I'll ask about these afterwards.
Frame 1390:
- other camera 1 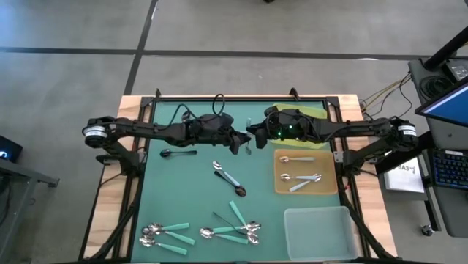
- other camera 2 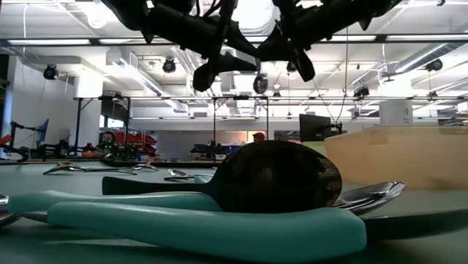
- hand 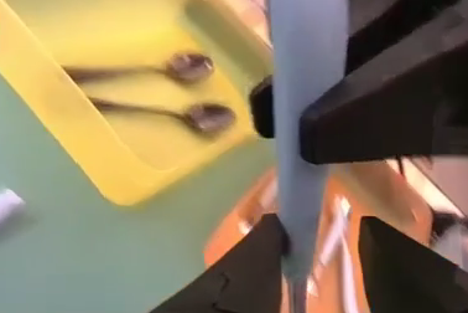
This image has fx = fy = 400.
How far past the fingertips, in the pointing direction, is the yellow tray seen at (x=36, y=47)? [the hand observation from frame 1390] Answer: 18.8 cm
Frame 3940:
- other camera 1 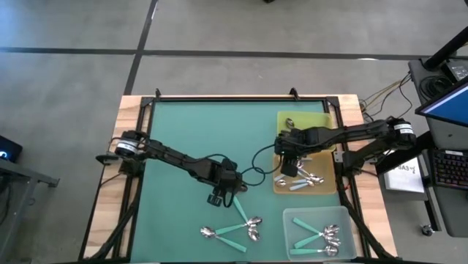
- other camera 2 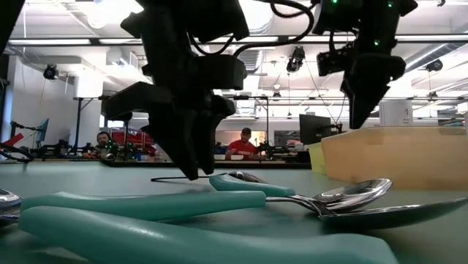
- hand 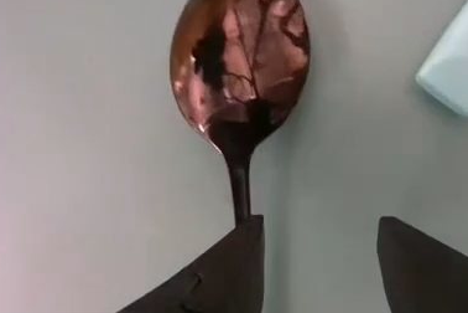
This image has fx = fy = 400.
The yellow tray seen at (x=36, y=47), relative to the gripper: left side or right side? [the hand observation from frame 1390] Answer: left
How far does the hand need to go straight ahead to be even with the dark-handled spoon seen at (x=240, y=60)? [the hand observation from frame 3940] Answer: 1.4 cm
